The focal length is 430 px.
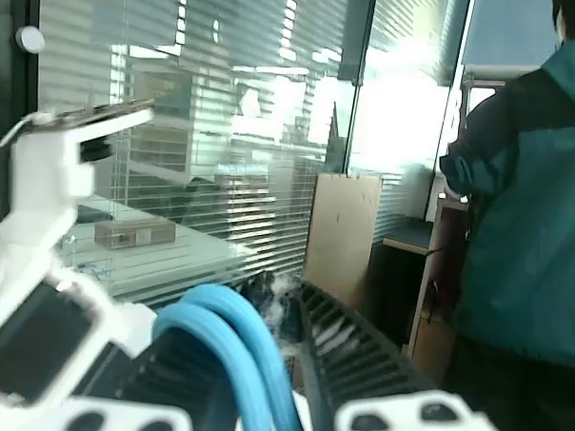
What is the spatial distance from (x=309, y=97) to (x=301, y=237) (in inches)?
16.60

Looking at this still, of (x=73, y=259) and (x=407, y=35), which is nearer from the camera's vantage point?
(x=73, y=259)

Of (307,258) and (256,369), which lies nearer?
(256,369)

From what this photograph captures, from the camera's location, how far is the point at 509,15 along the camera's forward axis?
1.74 m

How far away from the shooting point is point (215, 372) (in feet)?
0.31

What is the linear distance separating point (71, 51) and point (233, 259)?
1.985 feet

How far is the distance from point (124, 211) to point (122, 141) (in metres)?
0.14

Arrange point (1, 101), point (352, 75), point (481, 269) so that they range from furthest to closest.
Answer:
point (352, 75) → point (481, 269) → point (1, 101)

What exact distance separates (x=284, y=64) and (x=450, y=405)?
110.1cm

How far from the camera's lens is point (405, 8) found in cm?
145.7

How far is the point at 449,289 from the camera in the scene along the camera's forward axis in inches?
54.49

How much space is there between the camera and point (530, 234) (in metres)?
0.80

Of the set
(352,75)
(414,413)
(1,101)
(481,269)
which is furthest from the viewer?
(352,75)

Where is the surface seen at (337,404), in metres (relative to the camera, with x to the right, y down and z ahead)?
(0.009, 0.036, 0.081)

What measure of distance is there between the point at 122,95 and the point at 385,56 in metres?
0.96

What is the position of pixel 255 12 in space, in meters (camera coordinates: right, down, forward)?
(-0.071, -0.456, 0.976)

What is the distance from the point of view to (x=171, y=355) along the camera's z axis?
0.317 feet

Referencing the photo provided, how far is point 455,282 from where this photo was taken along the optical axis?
1385mm

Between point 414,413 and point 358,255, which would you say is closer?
point 414,413

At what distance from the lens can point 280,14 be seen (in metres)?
1.04

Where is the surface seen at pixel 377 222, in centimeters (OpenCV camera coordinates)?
(36.3, 2.7, 171.9)

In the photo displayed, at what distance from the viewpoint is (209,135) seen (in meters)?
0.98

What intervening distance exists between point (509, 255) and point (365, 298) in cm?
99.1
